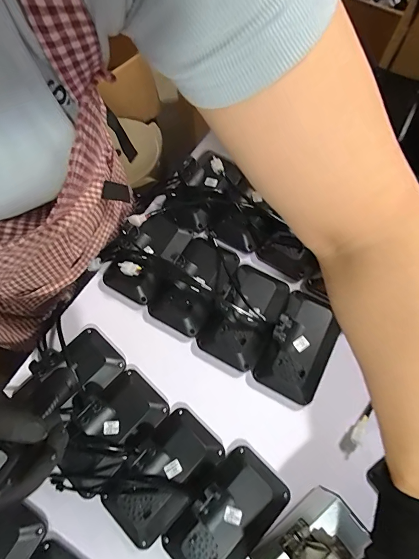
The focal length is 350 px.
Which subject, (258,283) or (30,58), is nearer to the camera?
(30,58)

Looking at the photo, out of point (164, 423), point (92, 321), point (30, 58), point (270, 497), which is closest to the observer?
point (30, 58)

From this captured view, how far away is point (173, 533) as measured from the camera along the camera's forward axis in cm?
42.6

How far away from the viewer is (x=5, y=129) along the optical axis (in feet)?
0.675

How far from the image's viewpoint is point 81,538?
43.3cm

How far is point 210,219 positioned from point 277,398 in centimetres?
31.2

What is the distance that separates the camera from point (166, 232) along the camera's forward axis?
0.596 m

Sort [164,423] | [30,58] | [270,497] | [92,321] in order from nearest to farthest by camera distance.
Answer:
[30,58] < [270,497] < [164,423] < [92,321]

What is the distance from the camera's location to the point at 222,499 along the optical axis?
43.2 cm

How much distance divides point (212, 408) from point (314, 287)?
24.6 centimetres

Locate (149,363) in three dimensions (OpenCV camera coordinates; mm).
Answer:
(-93, 129, 526)

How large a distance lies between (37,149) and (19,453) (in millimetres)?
242

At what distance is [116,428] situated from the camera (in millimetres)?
462

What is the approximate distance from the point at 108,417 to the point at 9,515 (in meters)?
0.169

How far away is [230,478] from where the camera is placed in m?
0.445

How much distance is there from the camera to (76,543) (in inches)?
16.97

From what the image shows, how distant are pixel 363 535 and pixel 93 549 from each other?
1.072ft

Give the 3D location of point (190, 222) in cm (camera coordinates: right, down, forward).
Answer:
(-3.4, -9.9, 60.6)

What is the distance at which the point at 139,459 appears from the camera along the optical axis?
426 mm

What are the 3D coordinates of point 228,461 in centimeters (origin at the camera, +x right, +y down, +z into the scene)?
(2.5, 24.5, 46.1)

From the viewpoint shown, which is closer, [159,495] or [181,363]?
[159,495]

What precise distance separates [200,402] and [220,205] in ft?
1.063

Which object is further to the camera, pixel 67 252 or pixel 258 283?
pixel 258 283
